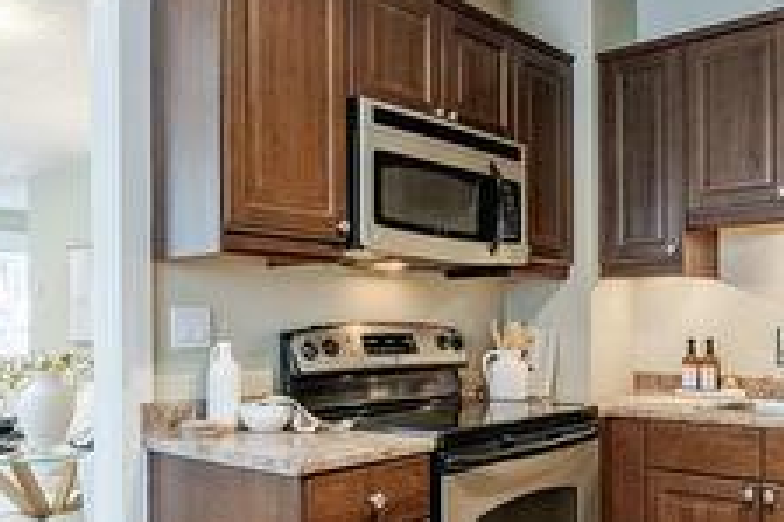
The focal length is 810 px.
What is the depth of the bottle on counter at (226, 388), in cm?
223.4
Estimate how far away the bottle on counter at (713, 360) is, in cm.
314.9
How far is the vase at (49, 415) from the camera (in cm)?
328.5
